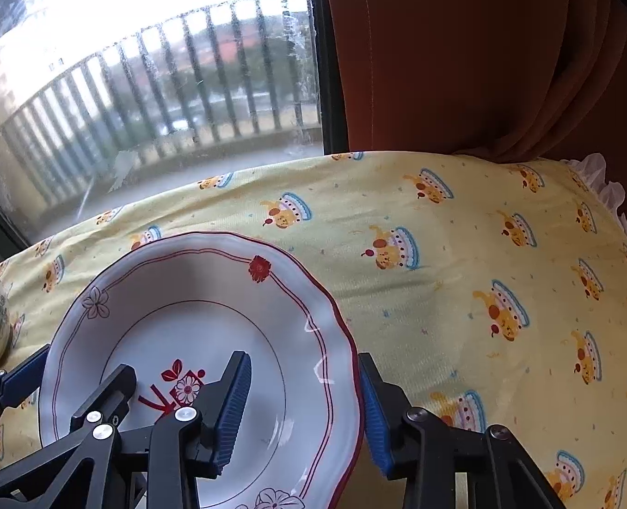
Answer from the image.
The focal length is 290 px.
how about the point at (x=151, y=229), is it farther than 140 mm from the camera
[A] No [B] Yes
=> B
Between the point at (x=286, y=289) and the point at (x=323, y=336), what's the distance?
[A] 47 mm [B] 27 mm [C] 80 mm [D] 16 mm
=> B
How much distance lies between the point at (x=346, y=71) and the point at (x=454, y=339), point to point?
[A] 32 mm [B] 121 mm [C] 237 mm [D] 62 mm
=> C
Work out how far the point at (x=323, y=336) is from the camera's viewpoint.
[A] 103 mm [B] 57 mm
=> A
